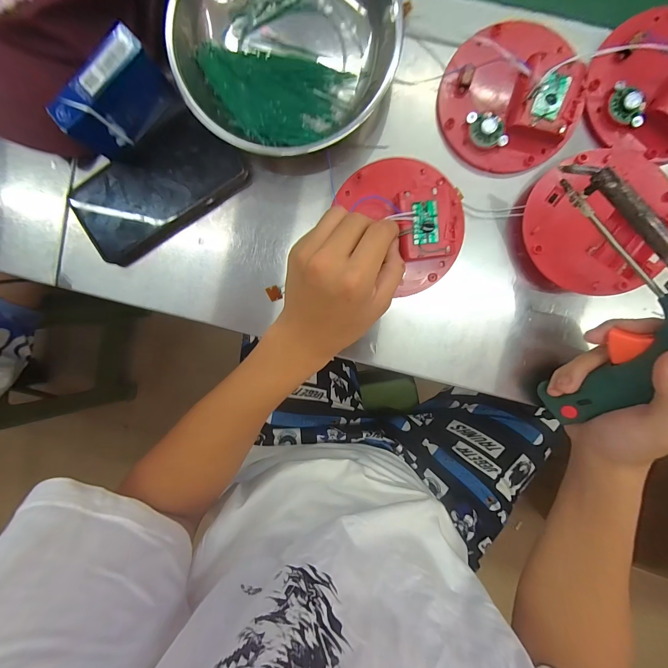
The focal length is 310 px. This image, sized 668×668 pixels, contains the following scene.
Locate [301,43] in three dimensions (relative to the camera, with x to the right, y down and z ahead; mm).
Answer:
(-30, -265, 284)

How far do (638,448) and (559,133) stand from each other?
25.9 centimetres

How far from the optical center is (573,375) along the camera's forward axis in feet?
0.835

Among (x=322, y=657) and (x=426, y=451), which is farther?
(x=426, y=451)

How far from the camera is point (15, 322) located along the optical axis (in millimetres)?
575

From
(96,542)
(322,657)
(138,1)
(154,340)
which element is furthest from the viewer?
(154,340)

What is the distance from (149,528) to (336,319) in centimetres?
22.6

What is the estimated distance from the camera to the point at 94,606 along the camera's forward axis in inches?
7.46

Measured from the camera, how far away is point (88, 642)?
17.2cm

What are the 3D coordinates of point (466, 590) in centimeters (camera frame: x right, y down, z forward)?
(13.0, 25.1, 30.4)

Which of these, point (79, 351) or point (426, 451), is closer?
point (426, 451)

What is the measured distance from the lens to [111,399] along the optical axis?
109.1cm

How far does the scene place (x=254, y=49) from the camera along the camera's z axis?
0.927 ft

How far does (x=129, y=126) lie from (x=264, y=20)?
157 mm

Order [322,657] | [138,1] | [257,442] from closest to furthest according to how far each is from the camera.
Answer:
[322,657], [138,1], [257,442]

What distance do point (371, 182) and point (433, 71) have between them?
0.113m

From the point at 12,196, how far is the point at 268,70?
0.325 metres

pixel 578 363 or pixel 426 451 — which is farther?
pixel 426 451

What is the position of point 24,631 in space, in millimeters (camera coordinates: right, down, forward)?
(-166, 160, 167)

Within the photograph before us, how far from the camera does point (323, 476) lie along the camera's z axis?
14.43 inches

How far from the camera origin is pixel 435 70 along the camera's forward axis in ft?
0.923

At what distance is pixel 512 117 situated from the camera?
0.270m

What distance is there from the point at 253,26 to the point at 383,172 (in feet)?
0.589
